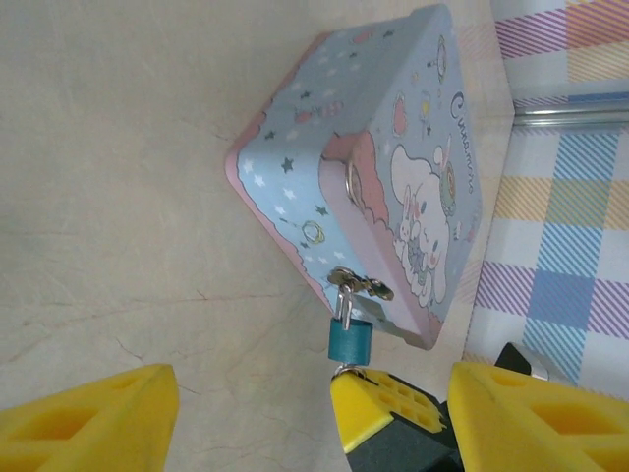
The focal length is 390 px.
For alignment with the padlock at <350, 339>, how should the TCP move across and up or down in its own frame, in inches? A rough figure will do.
Move the gripper 1 in right and 3 in down.
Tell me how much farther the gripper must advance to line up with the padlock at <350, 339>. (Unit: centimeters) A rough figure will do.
Estimated 10 cm.
